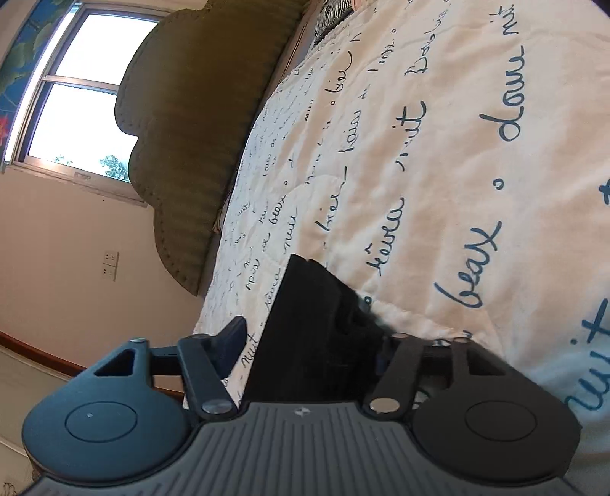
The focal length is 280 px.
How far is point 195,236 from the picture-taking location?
1360mm

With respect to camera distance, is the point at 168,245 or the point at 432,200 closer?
the point at 432,200

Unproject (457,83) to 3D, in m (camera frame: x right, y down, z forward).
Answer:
(0.072, -0.082, 0.103)

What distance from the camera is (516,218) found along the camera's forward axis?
74 mm

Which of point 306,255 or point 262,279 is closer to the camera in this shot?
point 306,255

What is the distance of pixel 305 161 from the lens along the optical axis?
9.97 inches

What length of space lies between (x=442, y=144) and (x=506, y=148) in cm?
3.7

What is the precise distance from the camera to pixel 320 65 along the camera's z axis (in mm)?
303

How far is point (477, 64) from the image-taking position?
0.297ft

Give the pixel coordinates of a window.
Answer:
(76, 115)

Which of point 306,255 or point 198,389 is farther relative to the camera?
point 306,255

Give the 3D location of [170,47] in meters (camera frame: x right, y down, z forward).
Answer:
(-0.709, -1.083, 1.043)

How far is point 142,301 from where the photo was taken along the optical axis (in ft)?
4.560

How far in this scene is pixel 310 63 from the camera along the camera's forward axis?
14.33 inches

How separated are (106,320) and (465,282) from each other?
1.798 metres

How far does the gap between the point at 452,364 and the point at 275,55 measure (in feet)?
5.287

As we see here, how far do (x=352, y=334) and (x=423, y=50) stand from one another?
0.168 m

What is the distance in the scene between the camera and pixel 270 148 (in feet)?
1.343
